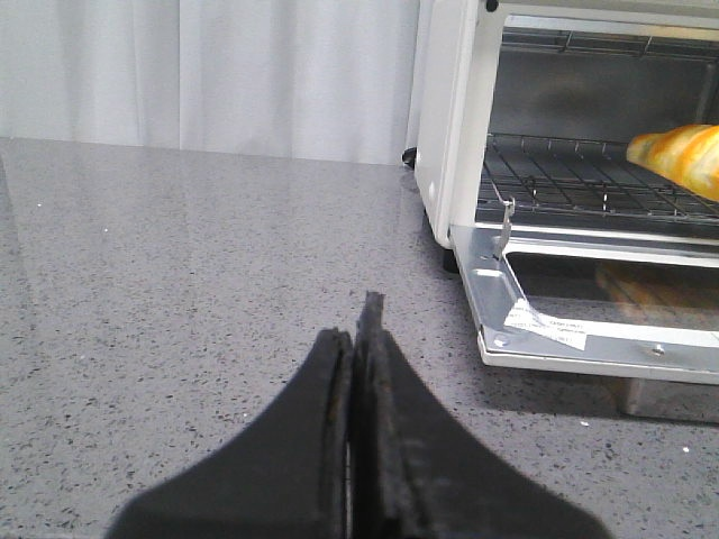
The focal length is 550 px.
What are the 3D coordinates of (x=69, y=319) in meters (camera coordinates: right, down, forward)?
(-0.168, 0.043, 0.321)

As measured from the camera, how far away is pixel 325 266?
0.42m

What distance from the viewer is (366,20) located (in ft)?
2.28

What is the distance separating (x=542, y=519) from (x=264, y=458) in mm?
32

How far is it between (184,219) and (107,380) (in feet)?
0.81

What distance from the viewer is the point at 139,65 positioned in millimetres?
712

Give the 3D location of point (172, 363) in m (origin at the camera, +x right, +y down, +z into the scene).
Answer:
(-0.097, 0.061, 0.286)

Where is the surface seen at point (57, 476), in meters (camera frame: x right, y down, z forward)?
(-0.115, 0.089, 0.212)

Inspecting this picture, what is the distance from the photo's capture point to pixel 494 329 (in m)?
0.27

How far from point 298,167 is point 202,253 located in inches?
12.18

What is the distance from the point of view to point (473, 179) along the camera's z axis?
382 millimetres

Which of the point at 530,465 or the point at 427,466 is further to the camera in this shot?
the point at 530,465

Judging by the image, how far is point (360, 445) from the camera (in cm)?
9.8

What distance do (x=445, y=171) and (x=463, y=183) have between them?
0.050 ft

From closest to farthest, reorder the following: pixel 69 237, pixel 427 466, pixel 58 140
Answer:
1. pixel 427 466
2. pixel 69 237
3. pixel 58 140

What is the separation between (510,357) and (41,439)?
0.20 m

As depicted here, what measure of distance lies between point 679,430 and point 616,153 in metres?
0.40

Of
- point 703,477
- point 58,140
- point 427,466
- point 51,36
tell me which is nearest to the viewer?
point 427,466

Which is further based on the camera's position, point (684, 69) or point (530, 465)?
point (684, 69)

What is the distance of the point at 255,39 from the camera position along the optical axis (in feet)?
2.30

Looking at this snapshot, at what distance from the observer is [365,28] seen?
2.292 ft

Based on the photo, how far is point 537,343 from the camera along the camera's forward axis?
0.26 m

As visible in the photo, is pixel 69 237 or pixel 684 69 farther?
pixel 684 69
